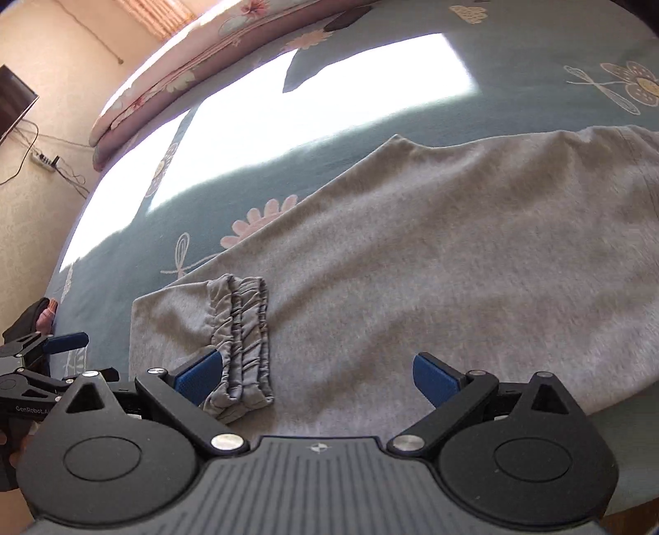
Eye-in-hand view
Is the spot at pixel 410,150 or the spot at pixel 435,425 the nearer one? It looks like the spot at pixel 435,425 is nearer.
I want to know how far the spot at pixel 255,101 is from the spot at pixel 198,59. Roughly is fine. They're about 0.54 meters apart.
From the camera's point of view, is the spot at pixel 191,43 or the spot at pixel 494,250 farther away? That's the spot at pixel 191,43.
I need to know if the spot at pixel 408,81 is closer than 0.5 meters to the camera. yes
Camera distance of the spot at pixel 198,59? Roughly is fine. It's roughly 0.75 meters from the lens.
